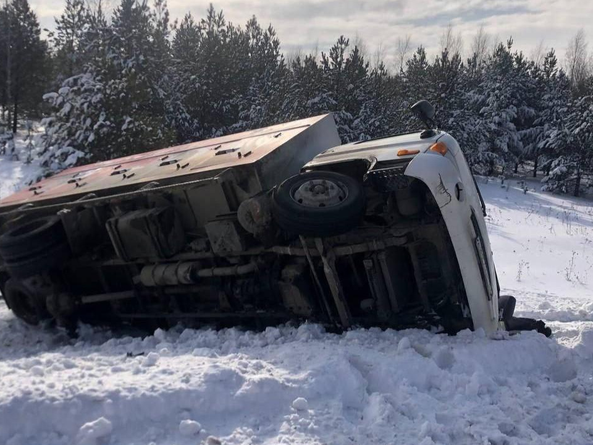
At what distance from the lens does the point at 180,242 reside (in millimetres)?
5227

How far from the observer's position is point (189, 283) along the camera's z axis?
16.8 ft

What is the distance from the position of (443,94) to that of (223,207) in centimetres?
2260

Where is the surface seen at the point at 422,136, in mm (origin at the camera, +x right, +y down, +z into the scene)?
(1092, -746, 4924)

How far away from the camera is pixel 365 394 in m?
3.28

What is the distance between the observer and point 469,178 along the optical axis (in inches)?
200

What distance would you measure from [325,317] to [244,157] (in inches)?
62.8

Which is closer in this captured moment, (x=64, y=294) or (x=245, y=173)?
(x=245, y=173)

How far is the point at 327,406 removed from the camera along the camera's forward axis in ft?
10.2

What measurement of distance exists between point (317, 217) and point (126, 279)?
8.71ft

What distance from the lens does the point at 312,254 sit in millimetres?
4519

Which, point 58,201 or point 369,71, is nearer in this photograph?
point 58,201

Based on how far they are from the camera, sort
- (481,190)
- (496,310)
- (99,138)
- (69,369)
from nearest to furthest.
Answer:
(69,369) → (496,310) → (99,138) → (481,190)

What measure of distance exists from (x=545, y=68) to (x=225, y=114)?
889 inches

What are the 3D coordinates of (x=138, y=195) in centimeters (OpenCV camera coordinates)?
(-149, -25, 517)

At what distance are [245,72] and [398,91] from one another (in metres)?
8.36

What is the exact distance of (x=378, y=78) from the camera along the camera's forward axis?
25857mm

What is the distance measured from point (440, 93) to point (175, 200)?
74.3 feet

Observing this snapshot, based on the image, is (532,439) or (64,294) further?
(64,294)

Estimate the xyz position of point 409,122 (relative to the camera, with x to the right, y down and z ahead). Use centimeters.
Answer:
(470, -421, 2362)

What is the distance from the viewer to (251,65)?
26.5m

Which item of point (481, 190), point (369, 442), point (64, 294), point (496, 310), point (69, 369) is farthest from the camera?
point (481, 190)

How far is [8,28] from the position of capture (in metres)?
25.5
